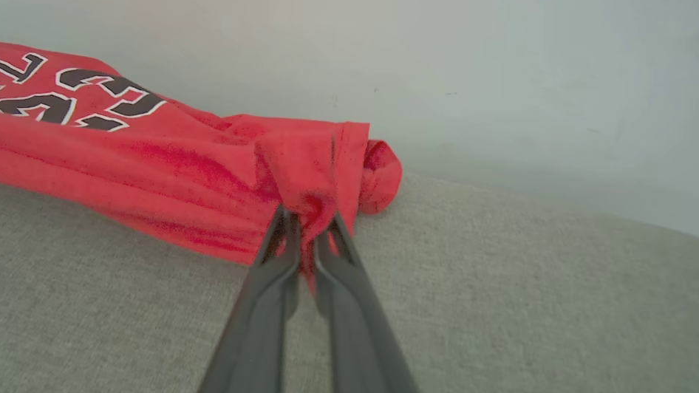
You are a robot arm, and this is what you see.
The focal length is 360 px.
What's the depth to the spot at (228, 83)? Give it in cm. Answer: 37.5 centimetres
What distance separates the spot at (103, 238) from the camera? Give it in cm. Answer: 18.9 centimetres
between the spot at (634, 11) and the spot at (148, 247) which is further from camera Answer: the spot at (634, 11)
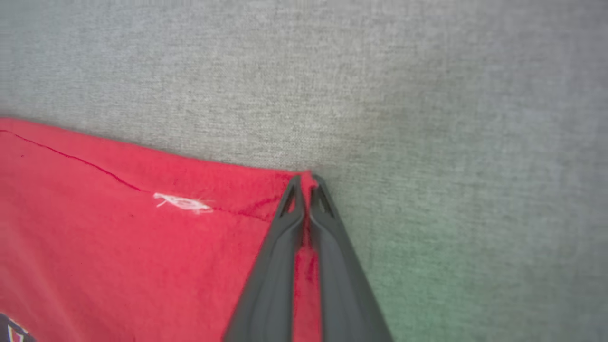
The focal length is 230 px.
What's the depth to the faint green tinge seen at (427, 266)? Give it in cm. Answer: 9.1 centimetres
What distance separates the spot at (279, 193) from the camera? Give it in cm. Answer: 10.0 centimetres
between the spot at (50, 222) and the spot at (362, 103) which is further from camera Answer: the spot at (50, 222)
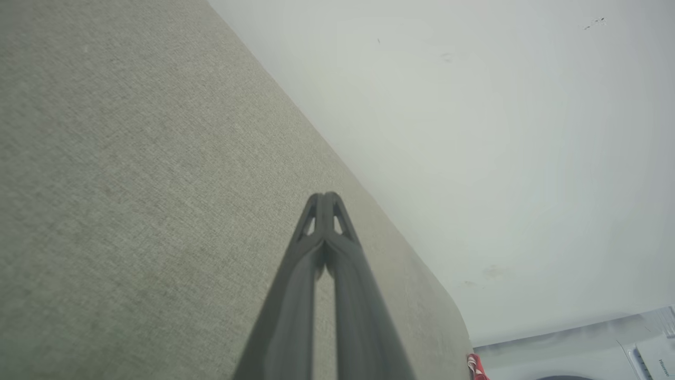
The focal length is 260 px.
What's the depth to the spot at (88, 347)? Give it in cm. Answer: 11.4 centimetres
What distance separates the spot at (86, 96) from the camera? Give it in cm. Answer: 16.1 centimetres
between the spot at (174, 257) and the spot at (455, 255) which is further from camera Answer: the spot at (455, 255)
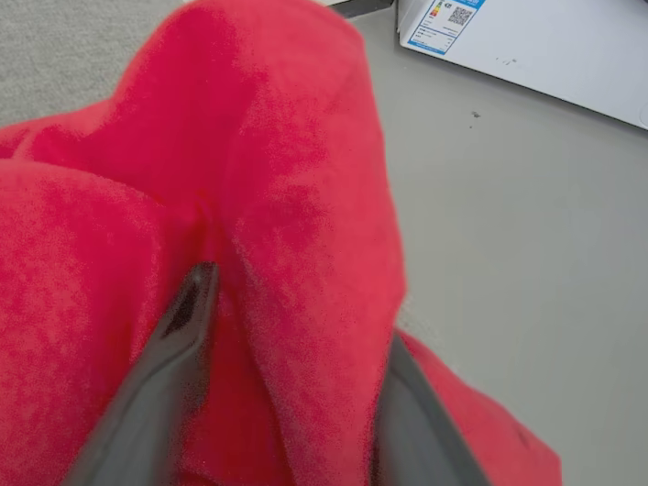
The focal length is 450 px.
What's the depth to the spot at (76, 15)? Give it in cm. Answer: 16.8 centimetres
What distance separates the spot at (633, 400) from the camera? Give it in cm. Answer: 57.8 centimetres
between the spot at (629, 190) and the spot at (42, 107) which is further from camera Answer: the spot at (629, 190)
